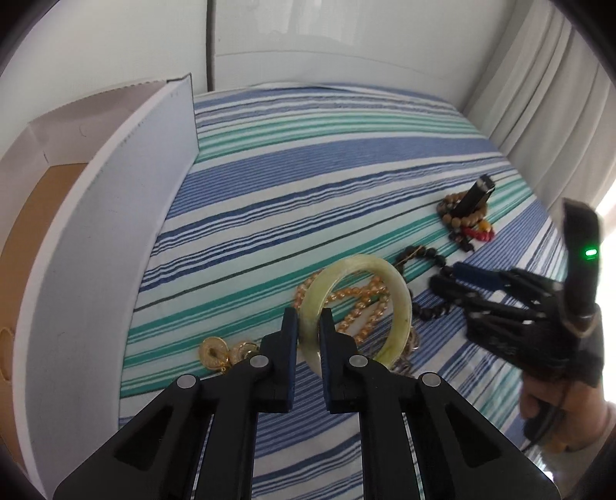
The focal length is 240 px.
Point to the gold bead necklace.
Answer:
(358,308)

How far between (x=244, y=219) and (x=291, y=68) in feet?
1.073

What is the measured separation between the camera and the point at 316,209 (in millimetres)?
217

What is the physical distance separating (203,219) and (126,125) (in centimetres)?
10.7

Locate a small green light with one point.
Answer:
[590,253]

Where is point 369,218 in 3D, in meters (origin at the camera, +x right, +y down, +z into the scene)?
(0.062, -0.035, 0.223)

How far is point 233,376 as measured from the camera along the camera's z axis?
0.067 m

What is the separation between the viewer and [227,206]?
203 mm

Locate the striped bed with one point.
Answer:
(308, 185)

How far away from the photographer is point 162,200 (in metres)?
0.175

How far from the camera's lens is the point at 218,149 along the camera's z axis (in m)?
0.239

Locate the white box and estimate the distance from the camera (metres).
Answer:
(116, 215), 0.112 metres

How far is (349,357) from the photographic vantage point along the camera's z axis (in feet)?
0.259

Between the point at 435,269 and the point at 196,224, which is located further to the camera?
the point at 435,269

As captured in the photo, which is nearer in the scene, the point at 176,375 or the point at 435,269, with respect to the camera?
the point at 176,375

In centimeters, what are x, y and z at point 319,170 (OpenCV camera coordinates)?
(1.5, -9.0, 24.4)

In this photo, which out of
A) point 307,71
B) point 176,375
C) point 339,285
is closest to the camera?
point 176,375

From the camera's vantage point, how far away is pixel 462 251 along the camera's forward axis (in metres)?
0.227

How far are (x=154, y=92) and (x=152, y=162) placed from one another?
0.081 metres

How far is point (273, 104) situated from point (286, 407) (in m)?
0.372

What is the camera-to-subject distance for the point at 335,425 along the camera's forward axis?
0.431ft
